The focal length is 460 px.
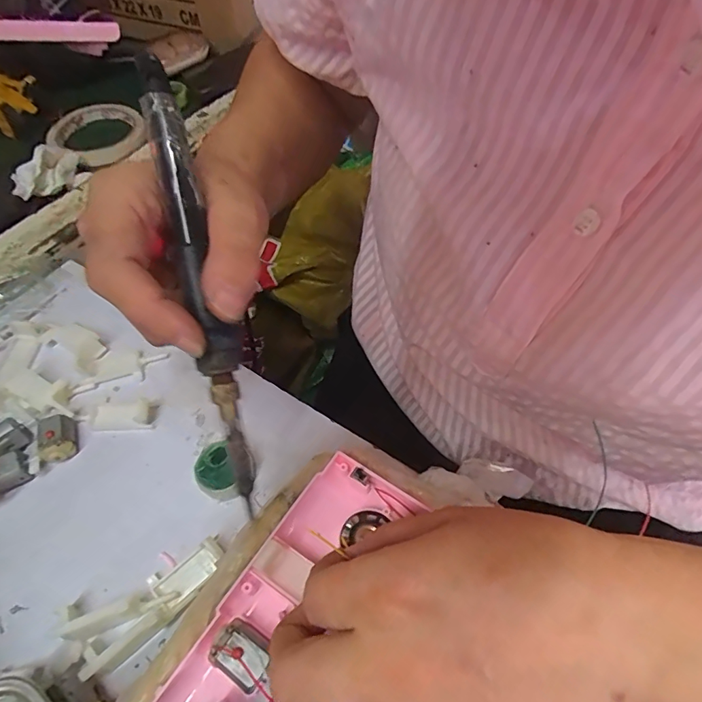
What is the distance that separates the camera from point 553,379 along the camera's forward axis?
0.216 metres

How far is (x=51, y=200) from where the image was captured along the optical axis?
42.1 cm

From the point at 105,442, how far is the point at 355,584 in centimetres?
21.4

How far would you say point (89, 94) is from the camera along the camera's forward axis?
55.1 cm

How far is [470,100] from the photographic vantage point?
0.198 m

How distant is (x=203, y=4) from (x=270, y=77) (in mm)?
319

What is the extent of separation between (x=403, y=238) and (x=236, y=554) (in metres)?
0.187

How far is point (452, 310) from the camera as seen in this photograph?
240 mm

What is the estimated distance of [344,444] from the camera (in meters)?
0.293

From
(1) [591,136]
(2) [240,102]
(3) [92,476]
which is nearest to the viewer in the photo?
(1) [591,136]

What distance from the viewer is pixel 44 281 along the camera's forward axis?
0.370 metres

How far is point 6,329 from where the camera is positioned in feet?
1.127

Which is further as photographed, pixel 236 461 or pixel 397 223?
pixel 397 223

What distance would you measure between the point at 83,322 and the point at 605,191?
34.8cm

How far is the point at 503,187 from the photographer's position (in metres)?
0.213

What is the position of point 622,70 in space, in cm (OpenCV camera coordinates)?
(9.8, -10.0, 17.2)

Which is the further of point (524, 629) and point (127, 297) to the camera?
point (127, 297)

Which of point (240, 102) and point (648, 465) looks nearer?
point (648, 465)

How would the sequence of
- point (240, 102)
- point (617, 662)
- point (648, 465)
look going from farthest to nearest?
1. point (240, 102)
2. point (648, 465)
3. point (617, 662)

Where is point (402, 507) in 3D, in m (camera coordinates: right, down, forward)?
(0.027, 0.084, 0.236)

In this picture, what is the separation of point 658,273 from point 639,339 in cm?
2.6

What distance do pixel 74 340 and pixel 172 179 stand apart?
20.1cm

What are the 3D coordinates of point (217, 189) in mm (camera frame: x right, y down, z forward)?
(-58, -70, 205)
